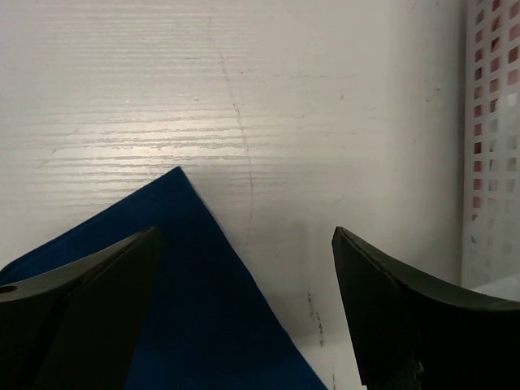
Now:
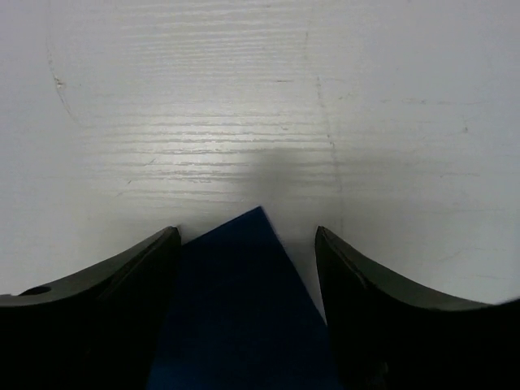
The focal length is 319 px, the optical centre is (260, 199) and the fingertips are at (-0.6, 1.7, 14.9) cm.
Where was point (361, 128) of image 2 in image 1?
[260, 98]
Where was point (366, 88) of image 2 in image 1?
[262, 64]
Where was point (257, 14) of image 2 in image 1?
[166, 1]
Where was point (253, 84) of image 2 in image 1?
[166, 61]
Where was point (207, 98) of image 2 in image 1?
[124, 73]
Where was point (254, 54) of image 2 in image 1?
[165, 34]
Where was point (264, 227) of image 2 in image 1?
[186, 189]
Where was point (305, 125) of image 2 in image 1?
[213, 96]
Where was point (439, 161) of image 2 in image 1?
[323, 123]
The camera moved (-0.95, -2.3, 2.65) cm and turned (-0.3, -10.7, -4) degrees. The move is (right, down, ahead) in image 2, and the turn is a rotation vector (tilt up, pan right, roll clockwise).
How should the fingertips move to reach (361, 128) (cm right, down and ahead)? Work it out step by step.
Same point in image 1: (260, 98)
Lens distortion: small
Without the rotation = (260, 98) rotated by (0.3, 10.7, 4) degrees = (328, 96)
Parallax in x = 328 - 361 = -33 px
Pixels from centre = 328 - 260 = 68 px
Depth = (focal length × move right - pixels from centre × move ahead) / parallax = (319 × (-0.95) - 68 × 2.65) / (-33) = (-303.05 - 180.2) / (-33) = -483.25 / (-33) = 14.6 cm
Right of the camera = (x - centre x) × depth / focal length = (361 - 260) × 14.6 / 319 = 4.6 cm
Down from the camera = (y - centre y) × depth / focal length = (128 - 199) × 14.6 / 319 = -3.2 cm
From the fingertips = (right, down, depth) - fingertips = (4.6, -3.2, 14.6) - (-0.6, 1.7, 14.9) = (5.2, -4.9, -0.3) cm
Between the fingers? no
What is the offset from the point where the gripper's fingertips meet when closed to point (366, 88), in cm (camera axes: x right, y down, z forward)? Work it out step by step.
Same point in image 1: (262, 64)
Lens distortion: small
Without the rotation = (262, 64) rotated by (0.3, 10.7, 4) degrees = (332, 62)
Parallax in x = 332 - 366 = -34 px
Pixels from centre = 332 - 260 = 72 px
Depth = (focal length × move right - pixels from centre × move ahead) / parallax = (319 × (-0.95) - 72 × 2.65) / (-34) = (-303.05 - 190.8) / (-34) = -493.85 / (-34) = 14.5 cm
Right of the camera = (x - centre x) × depth / focal length = (366 - 260) × 14.5 / 319 = 4.8 cm
Down from the camera = (y - centre y) × depth / focal length = (88 - 199) × 14.5 / 319 = -5.0 cm
From the fingertips = (right, down, depth) - fingertips = (4.8, -5.0, 14.5) - (-0.6, 1.7, 14.9) = (5.4, -6.7, -0.4) cm
Between the fingers? no
